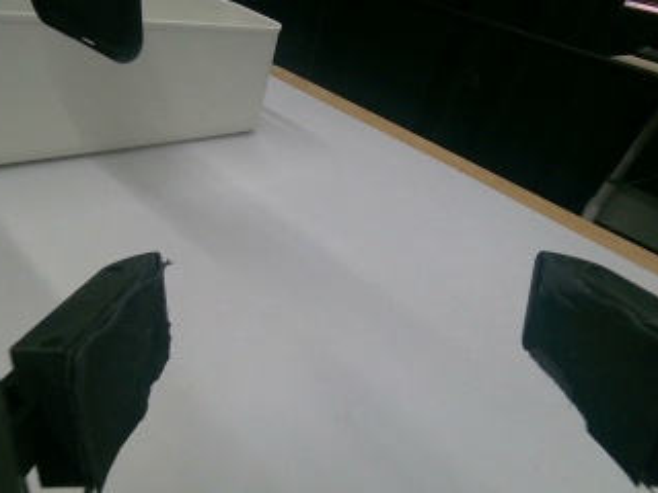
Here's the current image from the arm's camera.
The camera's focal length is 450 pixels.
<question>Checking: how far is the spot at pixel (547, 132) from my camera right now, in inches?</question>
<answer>Approximately 59.4 in</answer>
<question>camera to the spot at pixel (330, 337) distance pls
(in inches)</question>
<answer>Approximately 9.0 in</answer>
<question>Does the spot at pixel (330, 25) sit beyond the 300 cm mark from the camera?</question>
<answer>No</answer>
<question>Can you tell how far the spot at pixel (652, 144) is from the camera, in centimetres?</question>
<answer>Approximately 142.5 cm</answer>
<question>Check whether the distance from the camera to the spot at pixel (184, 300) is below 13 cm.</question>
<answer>No</answer>
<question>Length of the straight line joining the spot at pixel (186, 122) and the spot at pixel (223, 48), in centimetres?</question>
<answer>Approximately 6.4 cm</answer>
